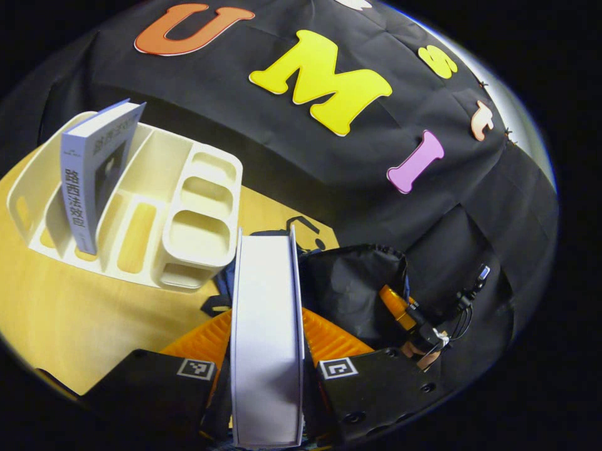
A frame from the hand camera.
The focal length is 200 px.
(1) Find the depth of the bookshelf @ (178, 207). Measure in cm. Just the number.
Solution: 22.0
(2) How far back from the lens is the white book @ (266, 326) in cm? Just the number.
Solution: 10.0
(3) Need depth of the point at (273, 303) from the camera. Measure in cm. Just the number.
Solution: 11.1
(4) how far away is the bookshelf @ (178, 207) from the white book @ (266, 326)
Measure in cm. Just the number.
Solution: 20.7
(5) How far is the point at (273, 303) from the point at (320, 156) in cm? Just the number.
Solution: 57.5
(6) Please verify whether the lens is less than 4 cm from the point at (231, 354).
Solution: no
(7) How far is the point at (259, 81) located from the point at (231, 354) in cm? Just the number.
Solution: 58.1
